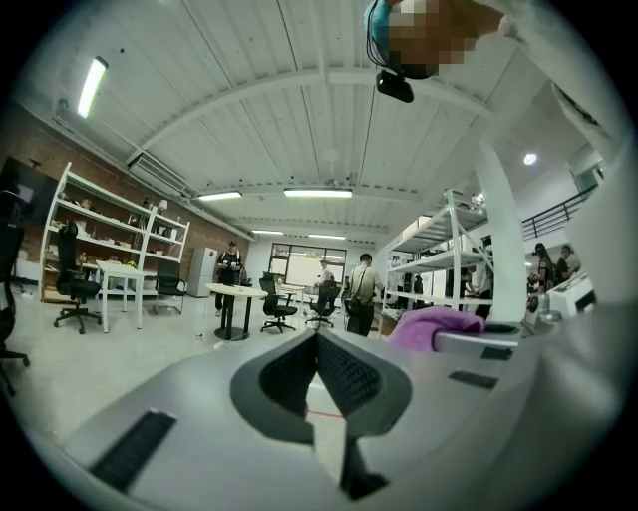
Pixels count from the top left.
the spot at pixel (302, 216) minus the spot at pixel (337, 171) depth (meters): 2.03
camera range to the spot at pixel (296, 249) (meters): 5.29
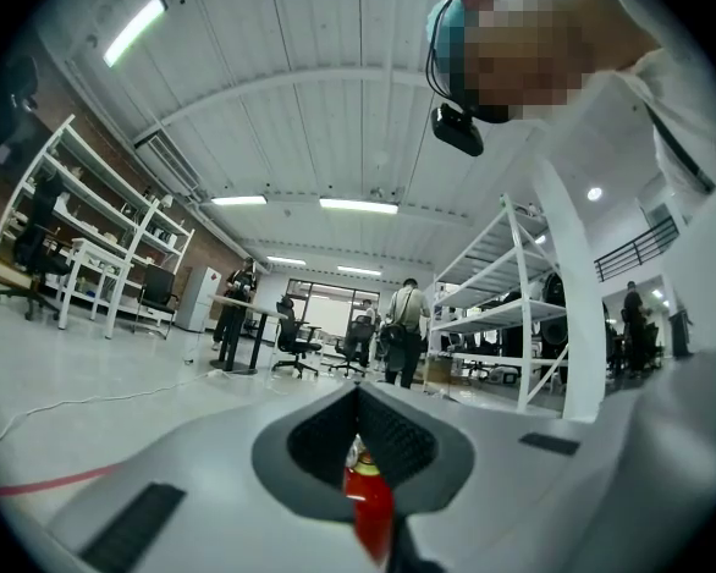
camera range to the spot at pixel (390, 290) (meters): 5.22
